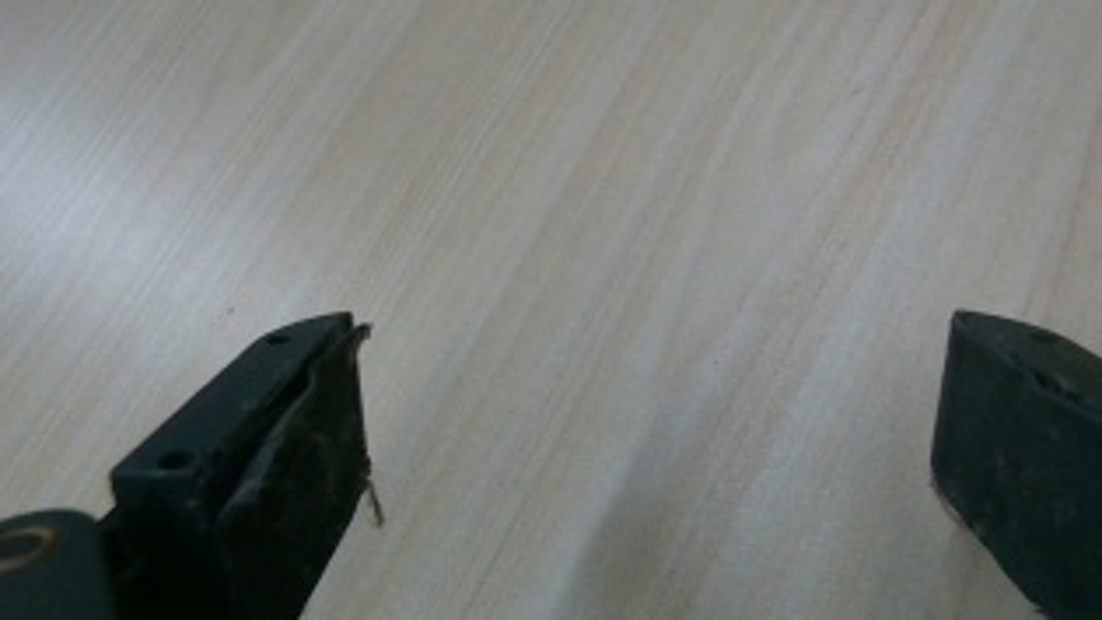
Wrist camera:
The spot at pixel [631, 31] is 0.0 cm above the tabletop.
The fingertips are 2.3 cm off the tabletop.
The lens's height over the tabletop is 12.1 cm.
